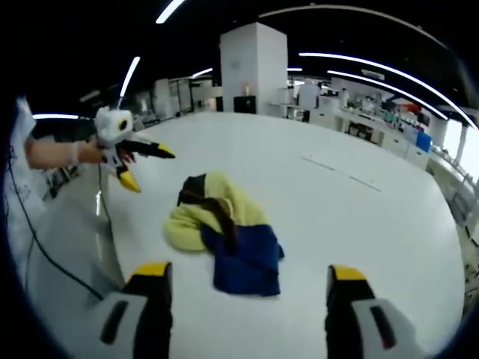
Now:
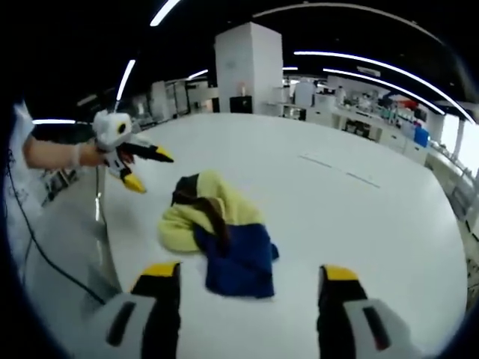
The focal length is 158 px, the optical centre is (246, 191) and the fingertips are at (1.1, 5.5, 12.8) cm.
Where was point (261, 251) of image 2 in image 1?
[268, 251]
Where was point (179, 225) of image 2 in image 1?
[186, 224]
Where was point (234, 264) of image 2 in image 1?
[242, 263]
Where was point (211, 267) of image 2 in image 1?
[219, 266]
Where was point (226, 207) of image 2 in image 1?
[234, 207]
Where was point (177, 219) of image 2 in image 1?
[184, 218]
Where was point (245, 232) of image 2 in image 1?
[253, 232]
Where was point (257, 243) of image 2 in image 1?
[264, 243]
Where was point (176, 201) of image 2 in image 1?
[183, 201]
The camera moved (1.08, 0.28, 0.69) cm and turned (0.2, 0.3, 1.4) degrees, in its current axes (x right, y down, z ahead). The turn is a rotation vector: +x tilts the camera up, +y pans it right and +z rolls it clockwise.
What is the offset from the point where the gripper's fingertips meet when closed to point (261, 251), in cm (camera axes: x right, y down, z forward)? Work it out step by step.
Same point in image 1: (268, 251)
Lens distortion: small
Corrected for the turn = (268, 251) rotated by (-0.2, -0.3, -1.4) degrees = (269, 251)
Disparity in x = 269 − 261 = 8 px, too small to triangulate
Depth ≈ 18.5 cm
Right of the camera ≈ 1.8 cm
Down from the camera ≈ 7.3 cm
From the fingertips = (right, down, depth) − fingertips = (1.8, 7.3, 18.5) − (1.1, 5.5, 12.8) = (0.7, 1.8, 5.7) cm
If I closed now, would that point be between the fingertips? no
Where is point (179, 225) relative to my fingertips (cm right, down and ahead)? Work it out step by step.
Same point in image 1: (186, 224)
Lens distortion: small
Corrected for the turn = (186, 224) rotated by (-0.2, -0.3, -1.4) degrees = (186, 226)
Disparity in x = 186 − 179 = 7 px, too small to triangulate
Depth ≈ 24.2 cm
Right of the camera ≈ -11.3 cm
Down from the camera ≈ 5.6 cm
From the fingertips = (right, down, depth) − fingertips = (-11.3, 5.6, 24.2) − (1.1, 5.5, 12.8) = (-12.4, 0.1, 11.4) cm
If I closed now, would that point be between the fingertips? no
